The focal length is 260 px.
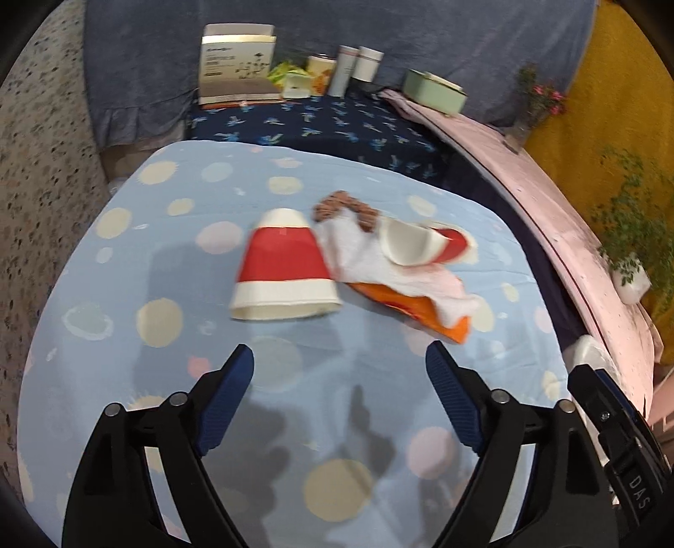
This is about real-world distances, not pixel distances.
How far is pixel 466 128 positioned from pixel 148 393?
1.042 metres

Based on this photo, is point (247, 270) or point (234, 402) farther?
point (247, 270)

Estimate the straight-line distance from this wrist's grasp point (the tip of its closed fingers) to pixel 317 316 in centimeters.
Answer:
9.1

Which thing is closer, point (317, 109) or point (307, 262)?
point (307, 262)

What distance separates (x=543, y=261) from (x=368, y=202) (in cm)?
52.6

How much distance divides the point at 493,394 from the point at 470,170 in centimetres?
78.4

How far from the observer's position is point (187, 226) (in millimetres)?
244

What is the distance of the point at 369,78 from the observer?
2.300 feet

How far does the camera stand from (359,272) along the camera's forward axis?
0.209 metres

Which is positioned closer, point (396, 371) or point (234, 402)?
point (234, 402)

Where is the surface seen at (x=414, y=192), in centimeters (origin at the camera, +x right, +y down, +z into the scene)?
(12.3, -13.0, 38.9)

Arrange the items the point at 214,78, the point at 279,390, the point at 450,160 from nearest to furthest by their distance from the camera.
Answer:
the point at 279,390 → the point at 214,78 → the point at 450,160

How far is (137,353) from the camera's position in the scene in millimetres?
157

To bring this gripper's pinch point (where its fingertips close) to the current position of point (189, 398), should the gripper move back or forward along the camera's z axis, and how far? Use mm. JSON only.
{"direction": "back", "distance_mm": 65}

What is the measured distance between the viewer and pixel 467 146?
56.7 centimetres

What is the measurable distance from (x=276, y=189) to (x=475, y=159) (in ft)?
1.736

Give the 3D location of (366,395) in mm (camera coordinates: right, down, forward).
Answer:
(22, 97, 190)

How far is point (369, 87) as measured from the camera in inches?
29.78

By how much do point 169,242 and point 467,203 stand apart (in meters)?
0.477

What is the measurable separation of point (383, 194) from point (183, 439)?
1.188 feet

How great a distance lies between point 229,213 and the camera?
10.58 inches

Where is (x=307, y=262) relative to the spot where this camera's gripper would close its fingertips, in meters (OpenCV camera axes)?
(-0.024, -0.044, 0.074)

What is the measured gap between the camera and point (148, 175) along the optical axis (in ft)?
0.920

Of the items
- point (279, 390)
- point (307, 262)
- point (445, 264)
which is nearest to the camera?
point (279, 390)

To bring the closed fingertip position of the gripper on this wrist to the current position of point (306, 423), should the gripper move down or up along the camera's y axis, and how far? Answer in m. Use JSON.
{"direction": "down", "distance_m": 0.075}

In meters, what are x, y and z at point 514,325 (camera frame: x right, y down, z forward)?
(0.230, 0.068, 0.278)

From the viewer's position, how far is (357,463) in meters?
0.155
